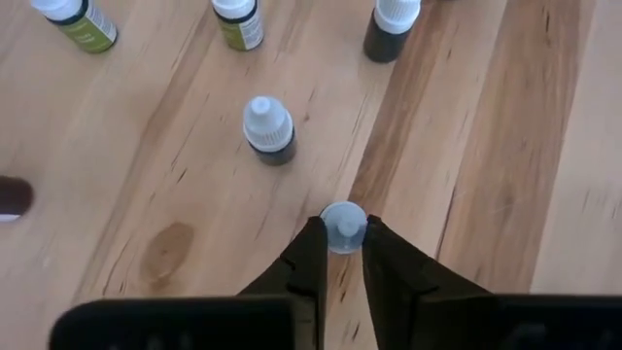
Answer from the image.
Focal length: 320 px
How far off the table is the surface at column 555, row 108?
~0 millimeters
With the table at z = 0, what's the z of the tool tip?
~30 millimeters
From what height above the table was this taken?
~140 millimeters
